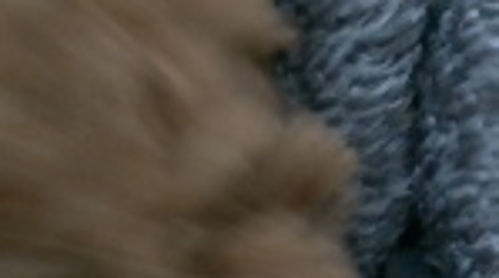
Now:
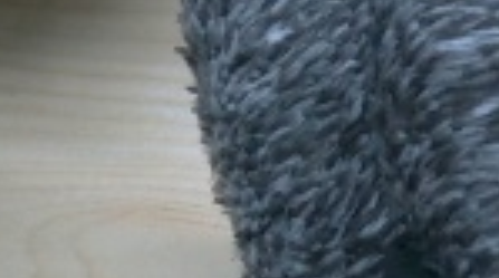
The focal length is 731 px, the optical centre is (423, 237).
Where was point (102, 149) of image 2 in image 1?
out of view
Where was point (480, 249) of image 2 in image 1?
moved
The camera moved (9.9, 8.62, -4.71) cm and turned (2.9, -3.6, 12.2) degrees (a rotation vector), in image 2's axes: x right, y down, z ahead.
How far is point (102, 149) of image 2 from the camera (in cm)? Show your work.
Same point in image 1: out of view, so can't triangulate
Estimated depth ~ 19.7 cm
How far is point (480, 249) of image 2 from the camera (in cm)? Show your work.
Same point in image 1: it moved, so can't triangulate
Estimated depth ~ 8.4 cm
